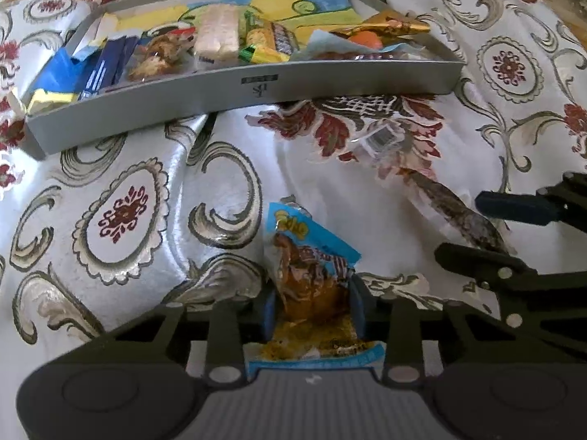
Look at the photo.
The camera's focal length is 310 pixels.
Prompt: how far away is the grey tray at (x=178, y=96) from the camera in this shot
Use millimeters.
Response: around 170 mm

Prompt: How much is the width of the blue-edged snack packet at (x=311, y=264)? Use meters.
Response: around 0.041 m

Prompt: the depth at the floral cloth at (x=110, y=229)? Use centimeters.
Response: around 13.5 cm

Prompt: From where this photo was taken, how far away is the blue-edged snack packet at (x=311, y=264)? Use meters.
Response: around 0.139 m

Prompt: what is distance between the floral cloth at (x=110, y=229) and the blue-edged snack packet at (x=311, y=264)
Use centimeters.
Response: around 10.8 cm

